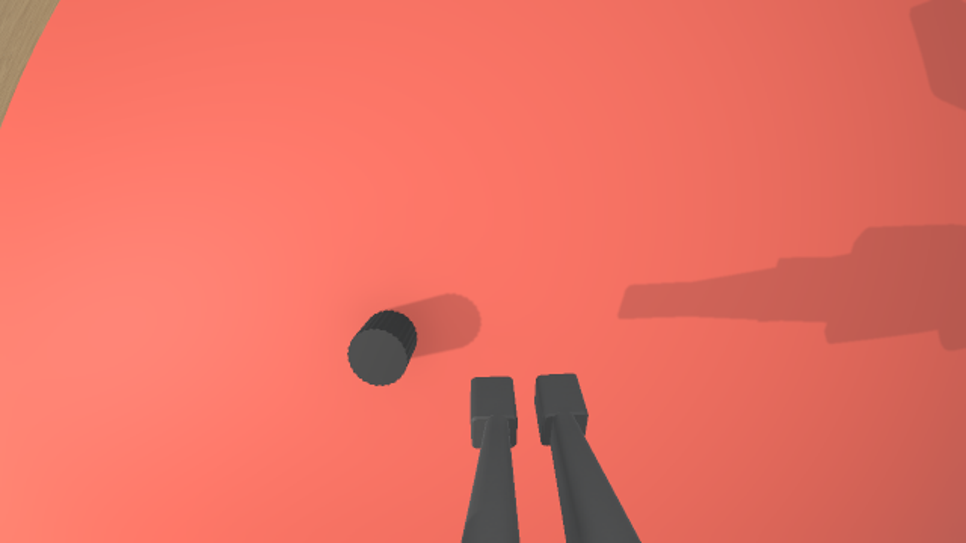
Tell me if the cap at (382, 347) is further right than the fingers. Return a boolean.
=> false
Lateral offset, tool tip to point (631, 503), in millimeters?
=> Should be 50 millimeters to the right.
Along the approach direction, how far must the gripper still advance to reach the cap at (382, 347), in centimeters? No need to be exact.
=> Estimated 2 centimeters.
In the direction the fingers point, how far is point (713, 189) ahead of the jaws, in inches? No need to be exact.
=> 2 inches.
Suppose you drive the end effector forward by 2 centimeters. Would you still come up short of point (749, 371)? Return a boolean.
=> true
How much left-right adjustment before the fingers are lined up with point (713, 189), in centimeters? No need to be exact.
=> Probably 7 centimeters to the right.
